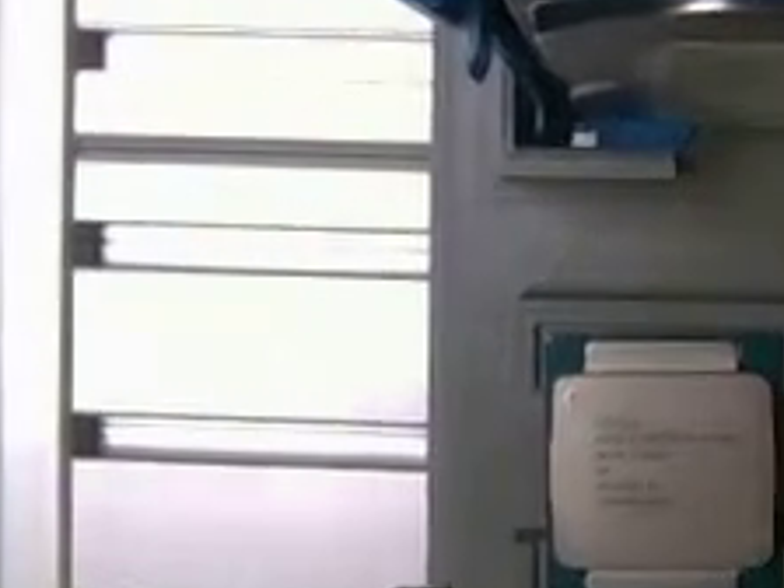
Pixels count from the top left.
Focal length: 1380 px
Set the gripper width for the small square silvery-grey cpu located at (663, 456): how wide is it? 4.2 centimeters
